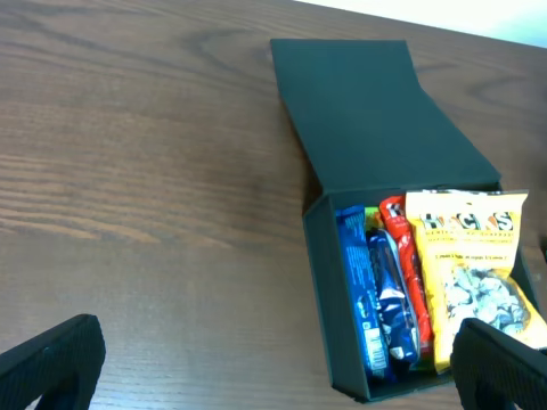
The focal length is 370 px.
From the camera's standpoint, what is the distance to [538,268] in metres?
0.459

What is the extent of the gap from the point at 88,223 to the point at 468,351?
14.50 inches

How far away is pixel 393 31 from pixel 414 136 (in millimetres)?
191

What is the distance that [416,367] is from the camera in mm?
347

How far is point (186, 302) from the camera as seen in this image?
0.368m

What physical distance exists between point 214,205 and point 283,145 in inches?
4.34

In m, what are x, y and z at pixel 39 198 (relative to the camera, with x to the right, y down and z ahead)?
(-0.235, -0.006, 0.370)

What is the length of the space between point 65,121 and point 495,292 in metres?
0.470

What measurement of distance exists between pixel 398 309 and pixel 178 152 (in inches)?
11.16

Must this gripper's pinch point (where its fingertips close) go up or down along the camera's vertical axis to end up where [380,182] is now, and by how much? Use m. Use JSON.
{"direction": "up", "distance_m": 0.056}

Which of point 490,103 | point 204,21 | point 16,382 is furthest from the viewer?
point 490,103

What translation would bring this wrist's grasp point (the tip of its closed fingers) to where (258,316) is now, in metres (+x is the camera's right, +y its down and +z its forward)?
(-0.015, 0.080, 0.283)

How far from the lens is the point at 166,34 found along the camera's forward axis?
45.5 cm

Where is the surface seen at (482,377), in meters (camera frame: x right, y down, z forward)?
(0.047, 0.039, 0.082)

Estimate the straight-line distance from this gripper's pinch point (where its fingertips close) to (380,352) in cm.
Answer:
29.0

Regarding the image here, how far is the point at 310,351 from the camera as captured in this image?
14.86 inches

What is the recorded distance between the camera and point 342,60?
1.619 ft

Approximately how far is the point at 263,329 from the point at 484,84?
0.466 m

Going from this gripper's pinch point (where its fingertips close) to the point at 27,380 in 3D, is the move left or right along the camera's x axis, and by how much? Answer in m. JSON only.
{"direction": "left", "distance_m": 0.046}

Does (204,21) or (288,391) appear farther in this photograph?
(204,21)

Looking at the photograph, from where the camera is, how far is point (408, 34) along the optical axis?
53.4 cm

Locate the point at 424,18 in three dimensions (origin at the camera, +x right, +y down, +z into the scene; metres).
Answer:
(0.225, -0.277, 0.546)

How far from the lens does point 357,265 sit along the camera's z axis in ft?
1.210

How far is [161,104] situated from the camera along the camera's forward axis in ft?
1.398

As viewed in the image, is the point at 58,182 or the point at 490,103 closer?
the point at 58,182

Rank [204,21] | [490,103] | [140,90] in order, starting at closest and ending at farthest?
[140,90] → [204,21] → [490,103]
